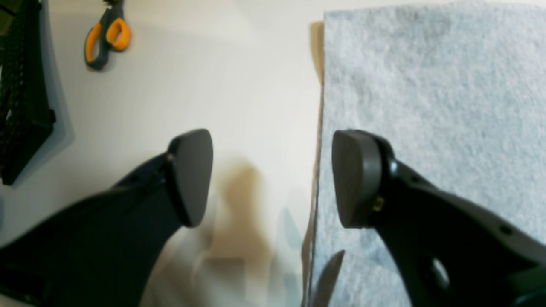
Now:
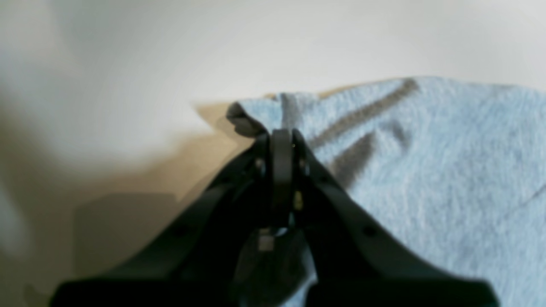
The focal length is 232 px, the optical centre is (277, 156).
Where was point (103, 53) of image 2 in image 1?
[270, 37]
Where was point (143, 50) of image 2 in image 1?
[288, 32]
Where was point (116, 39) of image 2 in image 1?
[275, 30]
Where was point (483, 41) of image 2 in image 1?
out of view
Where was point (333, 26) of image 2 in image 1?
out of view
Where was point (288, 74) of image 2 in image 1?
[364, 28]
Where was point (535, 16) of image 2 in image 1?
out of view
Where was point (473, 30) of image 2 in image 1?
out of view
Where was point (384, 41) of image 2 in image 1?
out of view
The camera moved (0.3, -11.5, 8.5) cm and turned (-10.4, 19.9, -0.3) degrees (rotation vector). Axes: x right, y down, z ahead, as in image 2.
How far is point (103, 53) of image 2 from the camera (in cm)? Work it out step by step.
Match in image 1: (270, 37)
Lens distortion: small
Without the rotation = (270, 37) rotated by (10.4, -19.9, 0.3) degrees = (179, -36)
Disparity in y = -36 - 53 = -89 px
Pixels from centre = -36 - 156 = -192 px
Depth = (focal length · move down - pixels from centre · move ahead) / disparity = (232 · (-11.5) - (-192) · 8.5) / (-89) = (-2668 - (-1632)) / (-89) = -1036 / (-89) = 11.6 cm
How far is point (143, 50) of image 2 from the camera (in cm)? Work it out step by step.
Match in image 1: (288, 32)
Lens distortion: small
Without the rotation = (288, 32) rotated by (10.4, -19.9, 0.3) degrees = (202, -37)
Disparity in y = -37 - 50 = -87 px
Pixels from centre = -37 - 156 = -193 px
Depth = (focal length · move down - pixels from centre · move ahead) / disparity = (232 · (-11.5) - (-193) · 8.5) / (-87) = (-2668 - (-1640.5)) / (-87) = -1027.5 / (-87) = 11.8 cm
